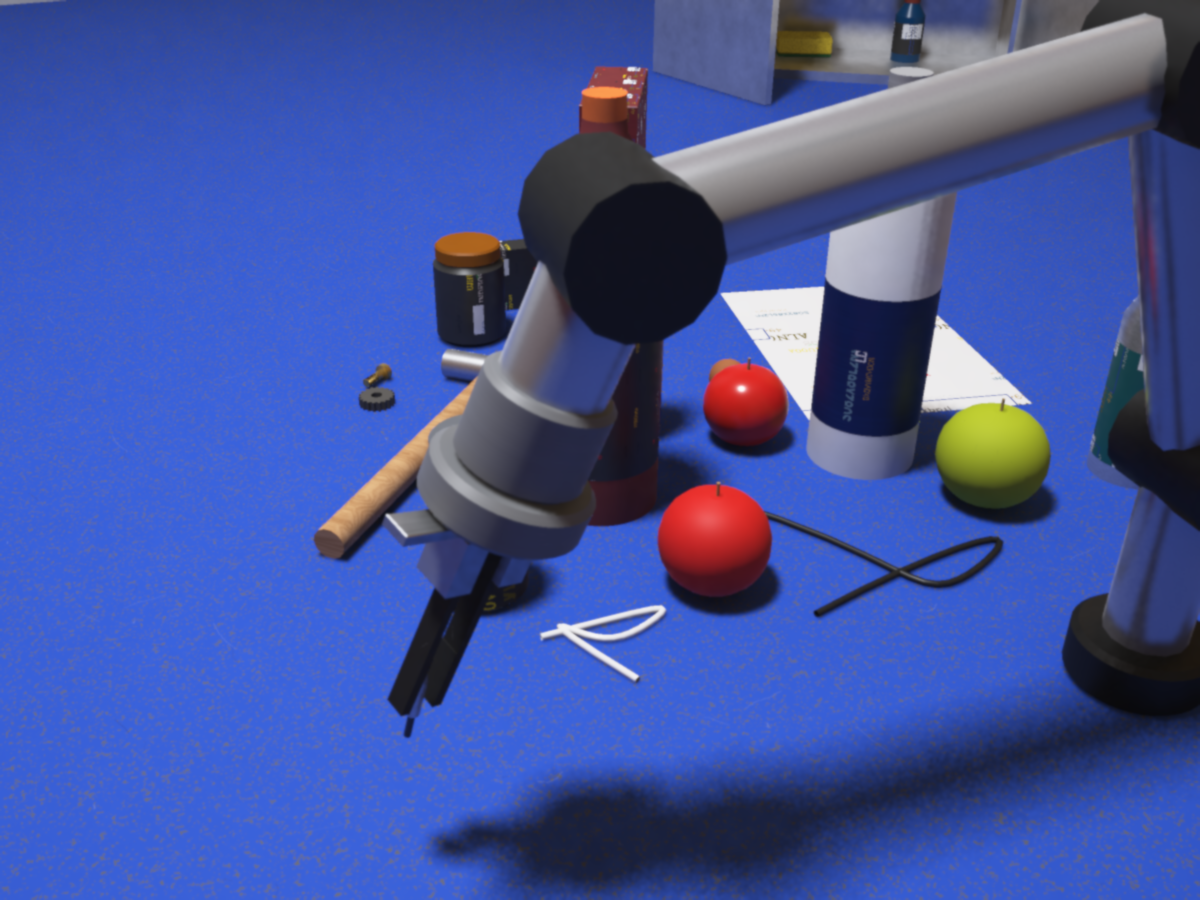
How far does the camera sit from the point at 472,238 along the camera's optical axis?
1.140m

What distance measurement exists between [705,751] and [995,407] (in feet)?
1.241

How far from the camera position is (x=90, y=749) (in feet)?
2.220

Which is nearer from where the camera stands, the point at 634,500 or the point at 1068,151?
the point at 1068,151

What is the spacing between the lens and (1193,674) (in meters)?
0.692

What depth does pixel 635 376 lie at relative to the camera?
826 mm

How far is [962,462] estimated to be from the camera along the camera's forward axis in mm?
875

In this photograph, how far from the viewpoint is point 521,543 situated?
491 millimetres

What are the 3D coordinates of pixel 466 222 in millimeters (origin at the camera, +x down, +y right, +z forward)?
(-287, -168, 1476)

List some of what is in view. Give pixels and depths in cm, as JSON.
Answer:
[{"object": "bottle", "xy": [878, 334], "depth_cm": 88.0}]

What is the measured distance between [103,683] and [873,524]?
54.7 cm

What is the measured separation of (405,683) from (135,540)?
39.2cm

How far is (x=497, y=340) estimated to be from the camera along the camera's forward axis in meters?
1.170

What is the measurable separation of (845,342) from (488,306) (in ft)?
1.259

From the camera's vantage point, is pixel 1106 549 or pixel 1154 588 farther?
pixel 1106 549

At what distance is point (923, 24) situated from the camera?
7.277 ft

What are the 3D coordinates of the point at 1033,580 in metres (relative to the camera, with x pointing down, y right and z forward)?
(0.092, 0.306, 0.827)

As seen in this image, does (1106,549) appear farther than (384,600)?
Yes
